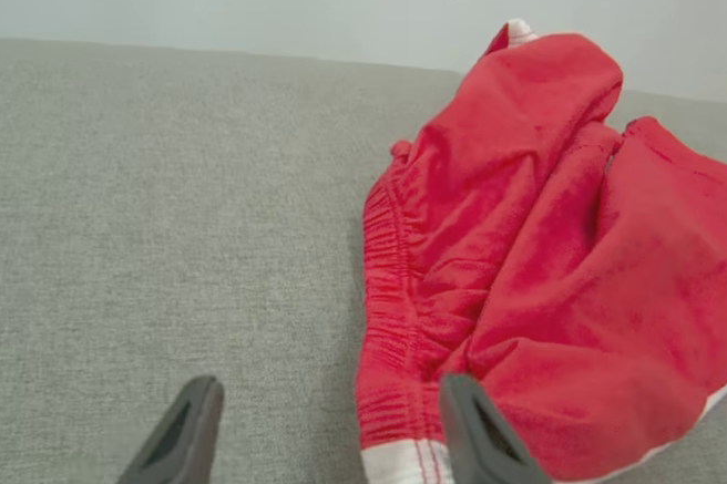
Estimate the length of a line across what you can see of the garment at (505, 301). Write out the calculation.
Actual span: about 13.5 cm
Edges: (387, 170), (645, 457)
Apparent span = sqrt((645 - 387)^2 + (457 - 170)^2) = 386 px
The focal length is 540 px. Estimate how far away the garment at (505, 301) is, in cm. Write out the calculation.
Distance = focal length * actual span / apparent span = 540 * 13.5 / 386 = 18.9 cm
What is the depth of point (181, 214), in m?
0.231
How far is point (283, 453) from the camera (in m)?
0.168
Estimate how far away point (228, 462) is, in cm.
16.4
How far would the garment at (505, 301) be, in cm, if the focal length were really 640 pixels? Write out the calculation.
Distance = focal length * actual span / apparent span = 640 * 13.5 / 386 = 22.4 cm
